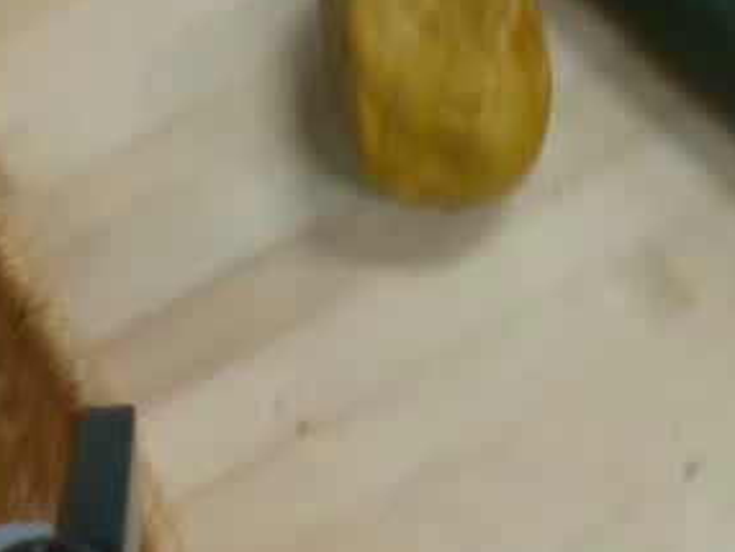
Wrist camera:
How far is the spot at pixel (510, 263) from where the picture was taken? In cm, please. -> 42.4
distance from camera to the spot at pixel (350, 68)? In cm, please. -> 39.9
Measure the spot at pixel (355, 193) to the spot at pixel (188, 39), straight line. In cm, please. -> 6.8
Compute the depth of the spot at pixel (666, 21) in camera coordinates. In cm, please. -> 42.9
